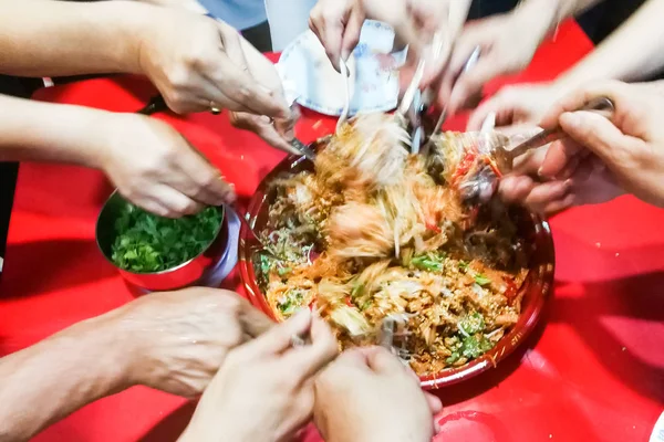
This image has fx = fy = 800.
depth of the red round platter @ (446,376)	835 mm
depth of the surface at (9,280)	999 mm
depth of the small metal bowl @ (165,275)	908 mm
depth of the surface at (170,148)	857 mm
